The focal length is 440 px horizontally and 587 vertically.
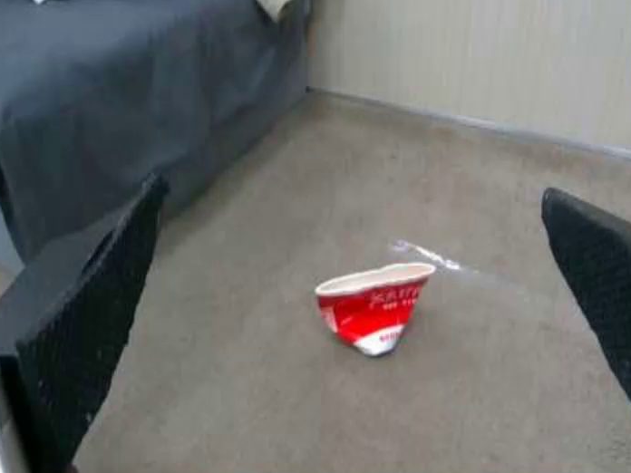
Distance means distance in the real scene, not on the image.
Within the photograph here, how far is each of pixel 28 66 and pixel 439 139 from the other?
2.681ft

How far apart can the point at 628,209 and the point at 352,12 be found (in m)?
0.70

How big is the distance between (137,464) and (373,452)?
10.75 inches

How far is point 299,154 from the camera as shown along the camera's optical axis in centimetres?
101.4

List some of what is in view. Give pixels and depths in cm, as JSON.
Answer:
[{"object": "crushed red-and-white paper cup", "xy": [373, 305], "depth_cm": 60.7}]

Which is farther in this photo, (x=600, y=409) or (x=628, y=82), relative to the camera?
(x=628, y=82)

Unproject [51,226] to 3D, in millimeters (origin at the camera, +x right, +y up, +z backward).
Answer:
(-348, 10, -585)

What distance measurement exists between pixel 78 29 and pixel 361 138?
0.61 meters

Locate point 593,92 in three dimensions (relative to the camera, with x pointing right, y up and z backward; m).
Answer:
(0.603, 0.234, -0.937)

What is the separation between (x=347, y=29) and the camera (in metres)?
1.13

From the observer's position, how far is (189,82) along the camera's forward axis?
0.75 meters

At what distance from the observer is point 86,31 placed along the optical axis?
2.146ft

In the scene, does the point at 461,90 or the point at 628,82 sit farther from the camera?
the point at 461,90

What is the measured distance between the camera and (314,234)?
807 mm

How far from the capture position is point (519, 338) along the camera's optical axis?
62.5 centimetres

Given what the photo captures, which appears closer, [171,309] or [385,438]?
[385,438]

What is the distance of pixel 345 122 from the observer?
1.12 m

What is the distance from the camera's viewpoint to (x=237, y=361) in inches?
24.20
